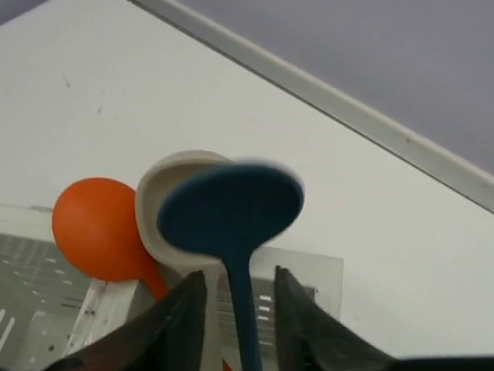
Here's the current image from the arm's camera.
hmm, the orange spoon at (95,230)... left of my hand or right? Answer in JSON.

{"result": "left"}

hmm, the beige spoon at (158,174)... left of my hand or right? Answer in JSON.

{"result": "left"}

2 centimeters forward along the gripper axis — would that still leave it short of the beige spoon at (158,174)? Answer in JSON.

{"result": true}

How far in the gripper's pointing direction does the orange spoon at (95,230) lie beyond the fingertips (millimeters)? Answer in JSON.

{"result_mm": 27}

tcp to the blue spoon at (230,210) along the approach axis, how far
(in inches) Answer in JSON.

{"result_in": 1.0}

